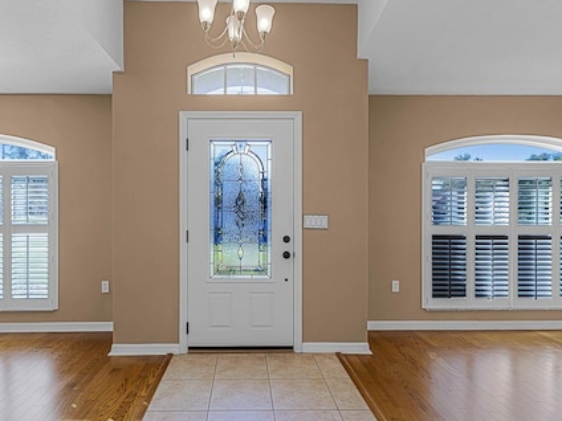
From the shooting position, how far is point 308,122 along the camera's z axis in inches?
163

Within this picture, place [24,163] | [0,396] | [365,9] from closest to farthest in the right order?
[0,396]
[365,9]
[24,163]

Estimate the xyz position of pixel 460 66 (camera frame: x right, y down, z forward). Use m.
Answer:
(1.69, -1.36, 4.44)

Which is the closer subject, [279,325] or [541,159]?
[279,325]

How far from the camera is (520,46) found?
13.1 ft

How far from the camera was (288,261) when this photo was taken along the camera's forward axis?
13.6 feet

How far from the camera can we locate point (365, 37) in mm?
3906

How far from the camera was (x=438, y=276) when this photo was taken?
16.9 ft

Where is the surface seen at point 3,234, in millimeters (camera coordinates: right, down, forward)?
(-2991, 263, 4630)

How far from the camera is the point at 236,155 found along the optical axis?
4.12 meters

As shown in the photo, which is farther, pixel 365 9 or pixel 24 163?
pixel 24 163

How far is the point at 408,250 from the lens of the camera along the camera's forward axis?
5.13 metres

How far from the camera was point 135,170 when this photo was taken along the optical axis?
3.99 m

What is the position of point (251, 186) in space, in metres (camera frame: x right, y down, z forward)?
(-0.28, -0.22, 4.13)

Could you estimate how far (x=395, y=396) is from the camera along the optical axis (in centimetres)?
324

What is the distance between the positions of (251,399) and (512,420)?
1.65 meters

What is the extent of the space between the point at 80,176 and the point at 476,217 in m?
4.39

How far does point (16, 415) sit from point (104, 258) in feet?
7.21

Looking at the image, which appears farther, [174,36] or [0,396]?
[174,36]

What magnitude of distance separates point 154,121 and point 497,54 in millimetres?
3104

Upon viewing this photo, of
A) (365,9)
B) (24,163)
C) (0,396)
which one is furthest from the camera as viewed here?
(24,163)

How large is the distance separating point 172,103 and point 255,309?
2014mm

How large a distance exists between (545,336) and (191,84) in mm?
4416
